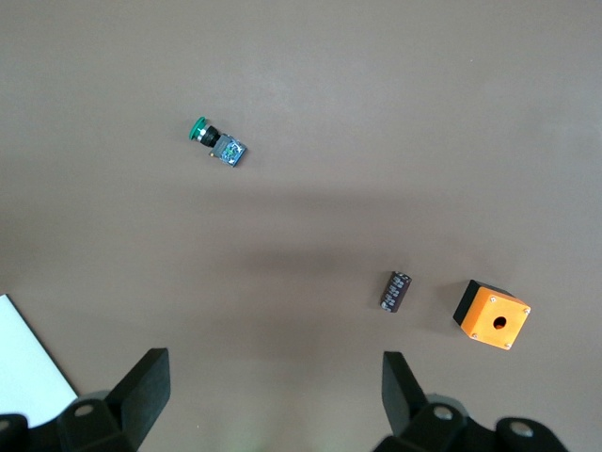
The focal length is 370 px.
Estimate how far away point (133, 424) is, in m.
0.119
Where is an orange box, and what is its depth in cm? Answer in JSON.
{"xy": [490, 314], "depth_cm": 55.5}
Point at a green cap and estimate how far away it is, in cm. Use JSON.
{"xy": [201, 122], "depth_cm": 51.3}
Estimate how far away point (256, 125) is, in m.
0.540
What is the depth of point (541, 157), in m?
0.560
